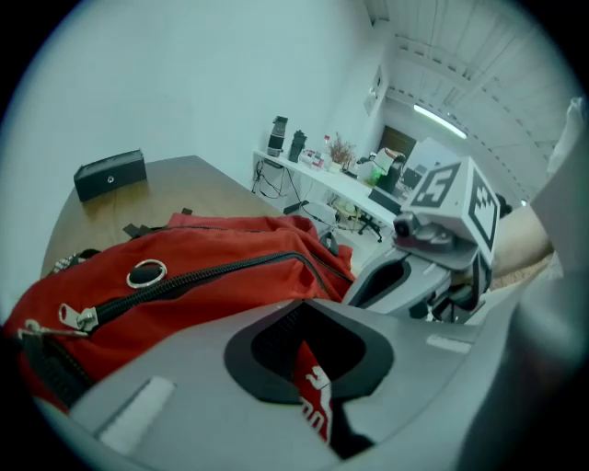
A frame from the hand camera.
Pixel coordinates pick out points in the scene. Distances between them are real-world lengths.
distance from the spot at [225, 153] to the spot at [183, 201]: 56 cm
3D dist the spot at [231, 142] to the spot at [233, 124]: 10 cm
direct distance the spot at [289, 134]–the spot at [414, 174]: 295 cm
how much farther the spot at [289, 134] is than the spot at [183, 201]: 69 cm
